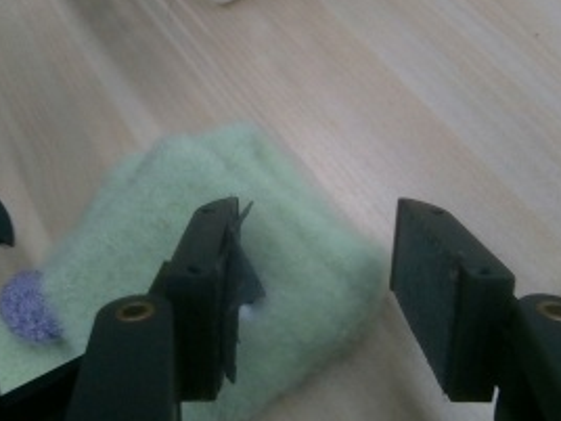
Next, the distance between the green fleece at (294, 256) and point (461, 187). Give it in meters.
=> 0.058 m
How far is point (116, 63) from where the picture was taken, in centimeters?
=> 16.2 cm
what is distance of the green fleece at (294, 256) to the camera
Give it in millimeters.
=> 105 mm
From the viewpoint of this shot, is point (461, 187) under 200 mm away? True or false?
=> true
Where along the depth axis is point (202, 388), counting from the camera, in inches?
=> 2.7 in
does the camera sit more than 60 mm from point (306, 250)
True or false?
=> true
